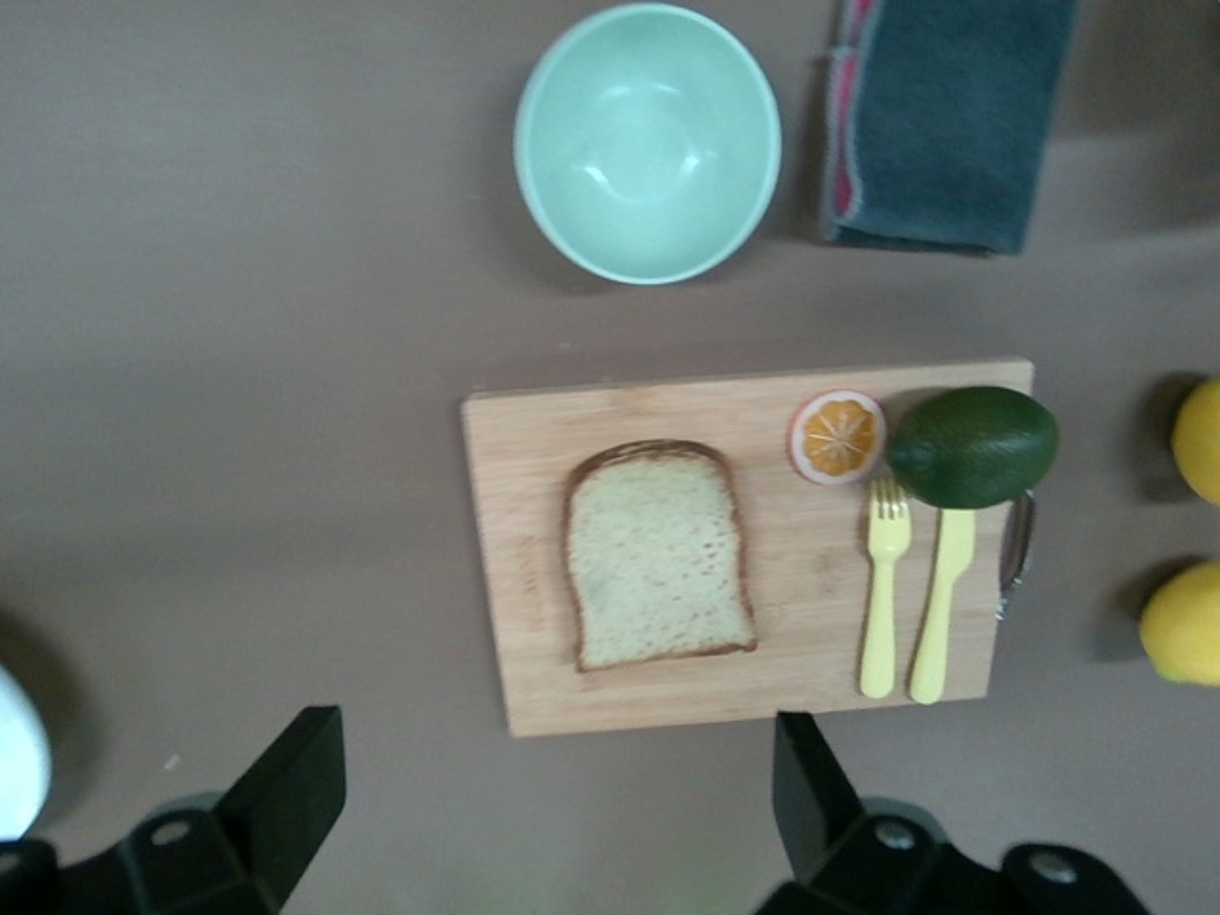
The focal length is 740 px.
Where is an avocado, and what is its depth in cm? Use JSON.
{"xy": [973, 447], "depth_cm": 37.9}
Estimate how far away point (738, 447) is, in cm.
43.5
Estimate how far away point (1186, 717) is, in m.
0.536
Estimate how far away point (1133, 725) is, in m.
0.536
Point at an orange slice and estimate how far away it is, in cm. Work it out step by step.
Location: (839, 437)
Edges: (837, 391), (837, 485)
Size in pixels = 485 - 391 = 94 px
Physical size: about 5.7 cm
Depth = focal length * physical size / size in pixels = 740 * 5.7 / 94 = 44.9 cm
